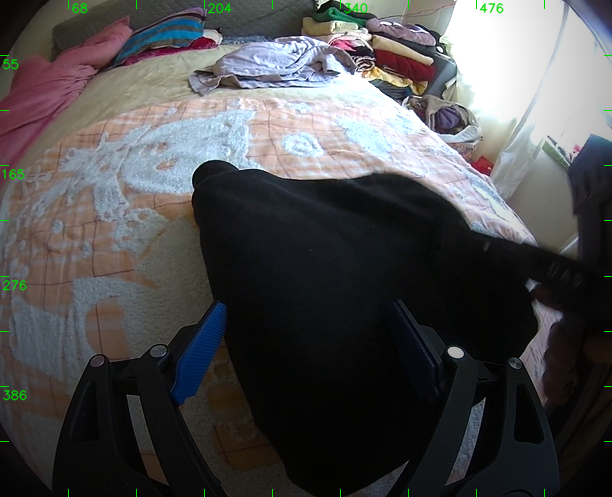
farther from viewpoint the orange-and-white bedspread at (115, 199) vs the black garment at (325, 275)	the orange-and-white bedspread
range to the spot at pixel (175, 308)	16 cm
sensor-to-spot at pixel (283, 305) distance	12 cm
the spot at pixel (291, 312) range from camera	12 cm
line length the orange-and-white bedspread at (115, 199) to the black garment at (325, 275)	25 cm
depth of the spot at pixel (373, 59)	112 cm
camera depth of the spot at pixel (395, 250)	16 cm
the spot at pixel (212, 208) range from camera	16 cm
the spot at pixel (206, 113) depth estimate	35 cm
